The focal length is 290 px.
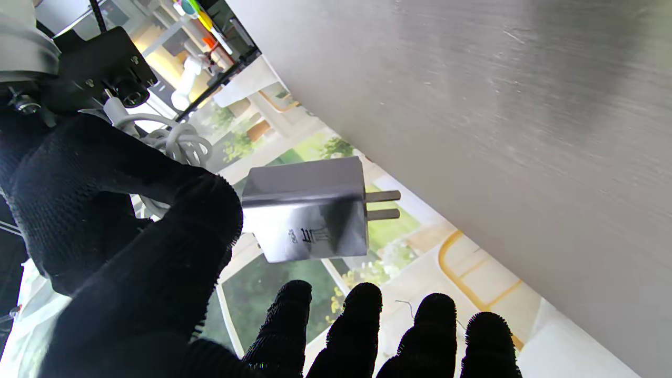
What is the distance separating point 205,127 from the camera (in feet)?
3.469

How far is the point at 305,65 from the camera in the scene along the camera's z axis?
1.825 feet

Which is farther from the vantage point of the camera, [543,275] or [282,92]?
[282,92]

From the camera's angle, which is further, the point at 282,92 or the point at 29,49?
the point at 282,92

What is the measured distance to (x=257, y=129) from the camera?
91.0cm

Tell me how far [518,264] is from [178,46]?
117.63 inches

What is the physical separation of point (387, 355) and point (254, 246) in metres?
0.331

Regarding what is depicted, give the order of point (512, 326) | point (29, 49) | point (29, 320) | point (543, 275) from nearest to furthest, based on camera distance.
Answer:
1. point (29, 49)
2. point (543, 275)
3. point (512, 326)
4. point (29, 320)

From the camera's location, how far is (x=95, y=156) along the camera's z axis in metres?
0.111

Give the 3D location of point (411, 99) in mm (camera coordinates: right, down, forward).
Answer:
(76, -90, 297)

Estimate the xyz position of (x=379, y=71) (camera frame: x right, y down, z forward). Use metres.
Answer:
(0.046, -0.125, 0.313)

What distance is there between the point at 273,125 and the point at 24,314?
95.3 centimetres

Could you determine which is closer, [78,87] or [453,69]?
[78,87]

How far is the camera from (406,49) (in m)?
0.244

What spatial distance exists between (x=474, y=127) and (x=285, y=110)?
74.3 centimetres

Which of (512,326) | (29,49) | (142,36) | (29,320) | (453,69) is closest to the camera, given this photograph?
(29,49)

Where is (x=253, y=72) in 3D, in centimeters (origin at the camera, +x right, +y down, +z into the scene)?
(-29.4, -41.2, 103.0)

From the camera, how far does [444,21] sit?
18.7 centimetres

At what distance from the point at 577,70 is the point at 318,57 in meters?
0.375

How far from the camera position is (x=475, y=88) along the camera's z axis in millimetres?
206

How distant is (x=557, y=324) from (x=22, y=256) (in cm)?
365.7

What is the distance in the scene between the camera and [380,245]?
49.0cm

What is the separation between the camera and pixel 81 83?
6.06 inches
